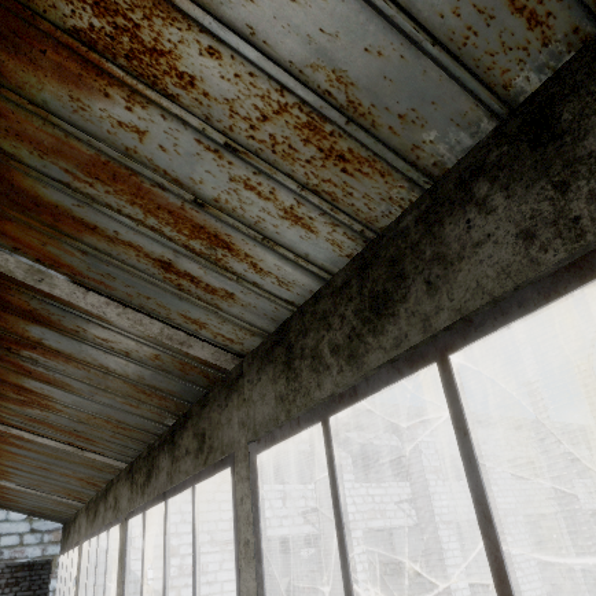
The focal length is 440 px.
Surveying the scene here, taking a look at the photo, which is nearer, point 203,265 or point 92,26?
point 92,26

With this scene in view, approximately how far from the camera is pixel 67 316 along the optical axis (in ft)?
9.34

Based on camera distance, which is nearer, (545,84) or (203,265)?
(545,84)

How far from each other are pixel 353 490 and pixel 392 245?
14.0 m

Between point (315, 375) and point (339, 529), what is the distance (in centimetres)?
71

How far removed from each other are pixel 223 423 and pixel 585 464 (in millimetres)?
26852

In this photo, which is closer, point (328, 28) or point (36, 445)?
point (328, 28)

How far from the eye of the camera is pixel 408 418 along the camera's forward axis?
17.2m

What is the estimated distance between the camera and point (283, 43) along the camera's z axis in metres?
1.48

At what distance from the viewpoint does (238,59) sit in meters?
1.54

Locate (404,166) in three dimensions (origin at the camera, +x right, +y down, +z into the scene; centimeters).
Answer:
(40, -47, 172)

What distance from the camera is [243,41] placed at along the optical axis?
1.50m

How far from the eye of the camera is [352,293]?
6.61ft

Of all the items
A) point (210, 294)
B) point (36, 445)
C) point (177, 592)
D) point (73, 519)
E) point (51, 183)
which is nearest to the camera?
point (51, 183)

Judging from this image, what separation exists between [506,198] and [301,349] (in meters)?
1.21

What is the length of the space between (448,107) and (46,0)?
4.32 ft

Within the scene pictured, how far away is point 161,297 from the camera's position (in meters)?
2.54

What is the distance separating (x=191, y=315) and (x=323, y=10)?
1702 millimetres

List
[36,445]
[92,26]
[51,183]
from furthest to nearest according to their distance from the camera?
[36,445] → [51,183] → [92,26]

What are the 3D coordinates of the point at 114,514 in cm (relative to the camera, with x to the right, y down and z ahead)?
(-232, 276, 525)

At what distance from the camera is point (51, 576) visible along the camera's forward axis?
8.88 m

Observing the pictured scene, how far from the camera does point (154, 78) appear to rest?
1.63 metres

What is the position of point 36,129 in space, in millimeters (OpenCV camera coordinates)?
(-1042, -652, 1851)
